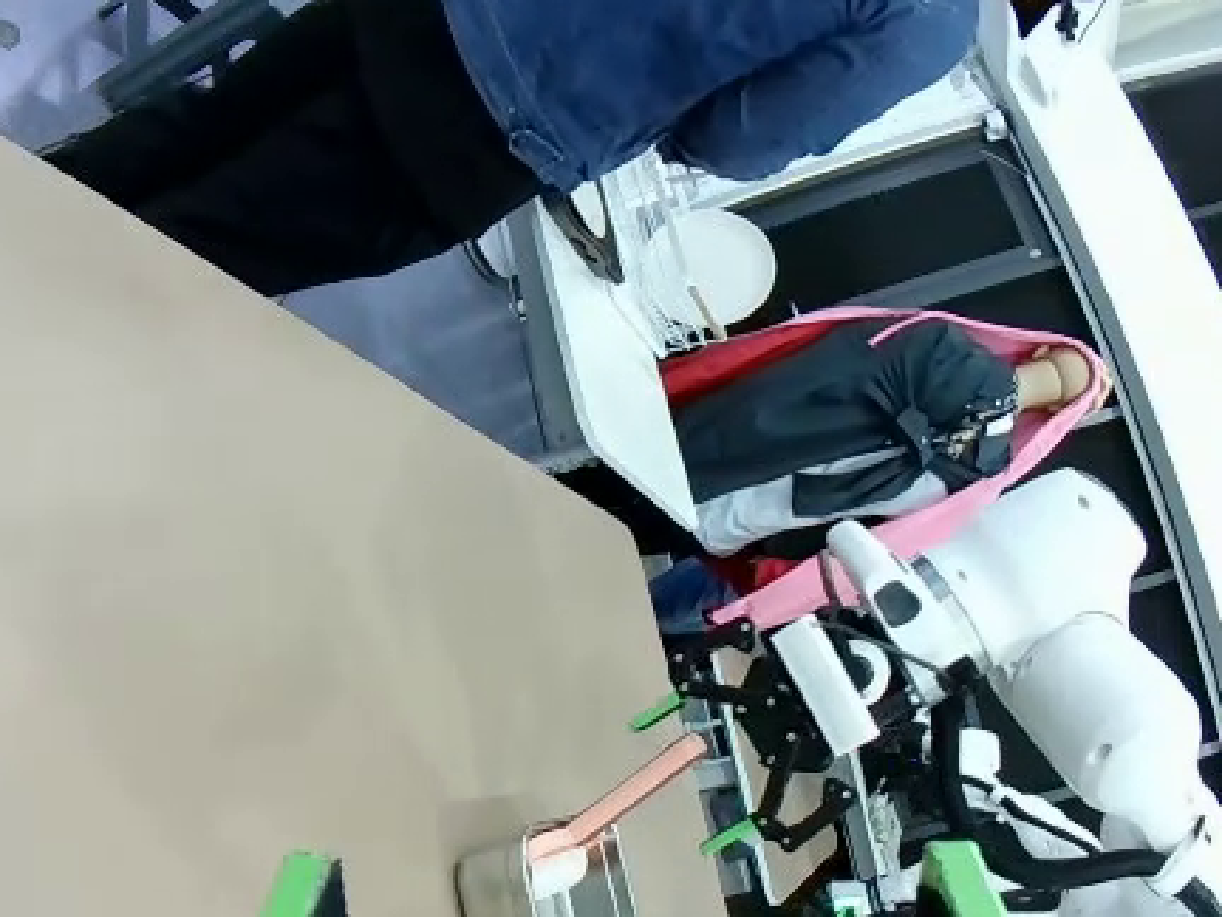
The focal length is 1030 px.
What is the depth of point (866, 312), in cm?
210.2
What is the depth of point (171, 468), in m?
0.478
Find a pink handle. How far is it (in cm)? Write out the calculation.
Pixel: (688, 748)
Endpoints: (529, 860), (705, 742)
Size in the image = √((705 - 529)² + (860 - 742)²) = 212 px
Real size ≈ 13.7 cm
Distance from the camera = focal length · real size / size in the image = 1030 · 13.7 / 212 = 66.6 cm
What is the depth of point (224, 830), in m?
0.441
